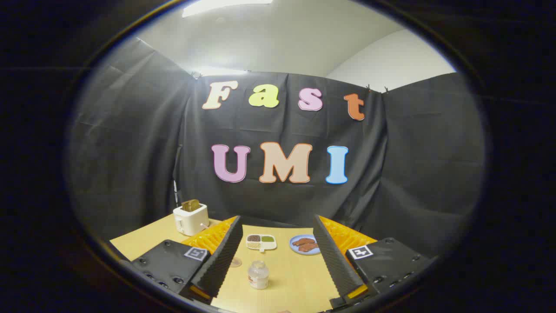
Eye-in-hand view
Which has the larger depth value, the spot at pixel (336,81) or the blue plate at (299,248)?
the spot at pixel (336,81)

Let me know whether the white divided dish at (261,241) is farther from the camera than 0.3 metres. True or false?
true

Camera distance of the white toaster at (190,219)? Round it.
approximately 0.54 metres

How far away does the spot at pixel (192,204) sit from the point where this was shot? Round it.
approximately 0.64 metres

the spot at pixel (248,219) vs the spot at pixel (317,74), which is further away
the spot at pixel (317,74)

